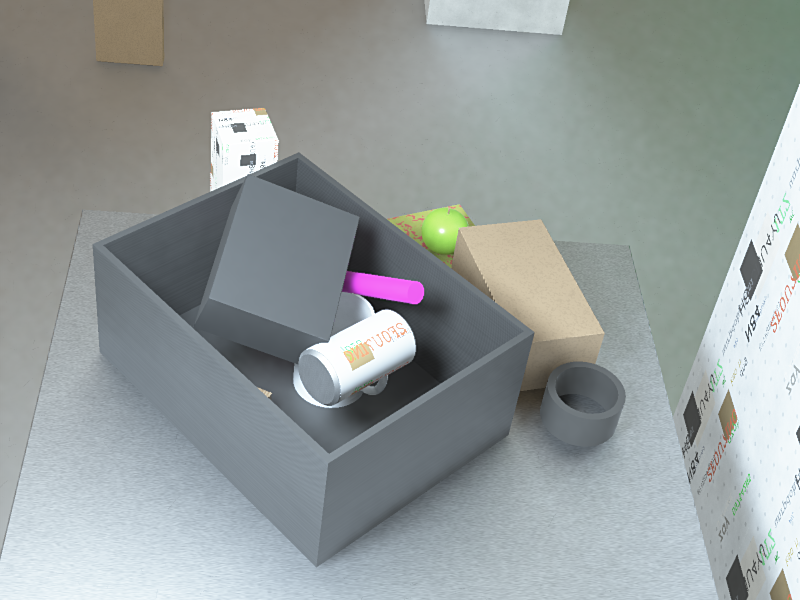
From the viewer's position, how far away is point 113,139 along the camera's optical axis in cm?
311.2

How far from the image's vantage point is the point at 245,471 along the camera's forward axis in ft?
4.517

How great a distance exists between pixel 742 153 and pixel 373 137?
38.53 inches

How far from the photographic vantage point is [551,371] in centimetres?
155.9

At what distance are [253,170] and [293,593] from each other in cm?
53.2

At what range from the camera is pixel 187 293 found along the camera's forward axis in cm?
158.2

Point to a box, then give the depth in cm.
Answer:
[278,271], 137.6 cm

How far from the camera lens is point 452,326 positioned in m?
1.493

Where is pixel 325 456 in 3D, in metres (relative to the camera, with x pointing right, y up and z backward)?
(-0.072, -0.151, -1.238)

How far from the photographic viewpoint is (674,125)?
343.4 cm

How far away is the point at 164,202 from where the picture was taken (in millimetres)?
2958

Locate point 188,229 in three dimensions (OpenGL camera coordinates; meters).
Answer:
(-0.250, 0.083, -1.514)

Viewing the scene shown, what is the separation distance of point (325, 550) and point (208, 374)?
0.726ft

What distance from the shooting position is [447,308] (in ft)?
4.874

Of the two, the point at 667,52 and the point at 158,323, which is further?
the point at 667,52

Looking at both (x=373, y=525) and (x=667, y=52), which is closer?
(x=373, y=525)

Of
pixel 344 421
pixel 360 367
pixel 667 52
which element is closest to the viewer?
pixel 360 367

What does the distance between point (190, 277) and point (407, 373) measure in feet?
0.954
